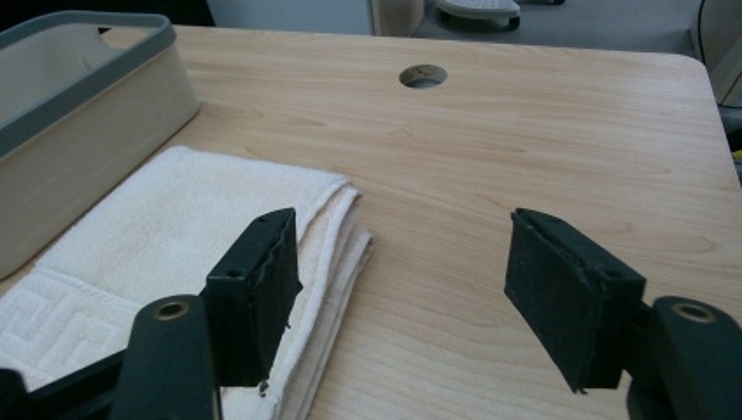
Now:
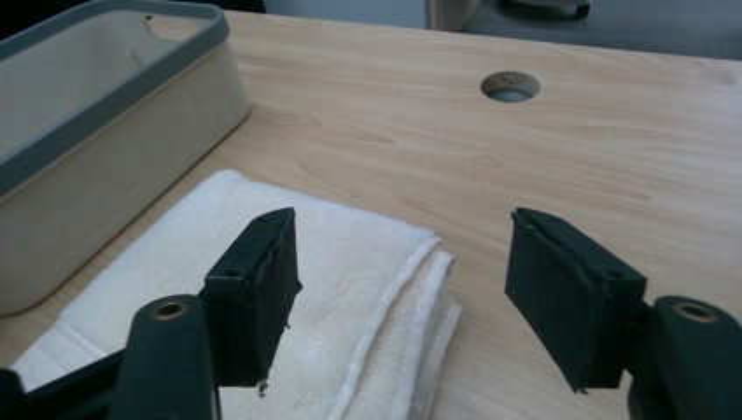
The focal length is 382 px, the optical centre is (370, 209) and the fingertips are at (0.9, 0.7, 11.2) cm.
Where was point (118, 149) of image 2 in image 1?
[79, 136]
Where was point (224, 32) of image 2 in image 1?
[172, 37]
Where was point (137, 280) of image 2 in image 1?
[104, 227]
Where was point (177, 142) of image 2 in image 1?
[133, 133]
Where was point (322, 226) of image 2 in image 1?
[257, 177]
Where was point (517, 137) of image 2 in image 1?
[426, 114]
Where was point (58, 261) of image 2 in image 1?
[27, 236]
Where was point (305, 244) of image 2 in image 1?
[244, 192]
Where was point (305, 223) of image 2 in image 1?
[243, 176]
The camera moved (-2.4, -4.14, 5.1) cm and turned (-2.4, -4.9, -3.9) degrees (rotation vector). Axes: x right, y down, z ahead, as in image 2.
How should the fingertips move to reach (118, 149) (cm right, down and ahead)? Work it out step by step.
In image 1: (79, 136)
Lens distortion: small
Corrected for the turn = (79, 136) rotated by (2.4, 4.9, 3.9) degrees = (131, 106)
Parallax in y = 106 - 149 = -43 px
Pixels from centre = 106 - 209 = -103 px
Depth = (focal length * move down - pixels from centre * move ahead) / parallax = (382 * (-4.14) - (-103) * 5.1) / (-43) = (-1581.48 - (-525.3)) / (-43) = -1056.18 / (-43) = 24.6 cm
Right of the camera ≈ -16.4 cm
Down from the camera ≈ -3.9 cm
Offset = (right, down, depth) - fingertips = (-16.4, -3.9, 24.6) - (0.9, 0.7, 11.2) = (-17.3, -4.6, 13.4) cm
Between the fingers? no
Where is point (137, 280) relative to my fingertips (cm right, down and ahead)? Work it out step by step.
In image 1: (104, 227)
Lens distortion: small
Corrected for the turn = (104, 227) rotated by (2.4, 4.9, 3.9) degrees = (150, 194)
Parallax in y = 194 - 280 = -86 px
Pixels from centre = 194 - 209 = -15 px
Depth = (focal length * move down - pixels from centre * move ahead) / parallax = (382 * (-4.14) - (-15) * 5.1) / (-86) = (-1581.48 - (-76.5)) / (-86) = -1504.98 / (-86) = 17.5 cm
Right of the camera = (x - centre x) * depth / focal length = (137 - 370) * 17.5 / 382 = -10.7 cm
Down from the camera = (y - centre y) * depth / focal length = (280 - 209) * 17.5 / 382 = 3.3 cm
Offset = (right, down, depth) - fingertips = (-10.7, 3.3, 17.5) - (0.9, 0.7, 11.2) = (-11.6, 2.6, 6.3) cm
Between the fingers? no
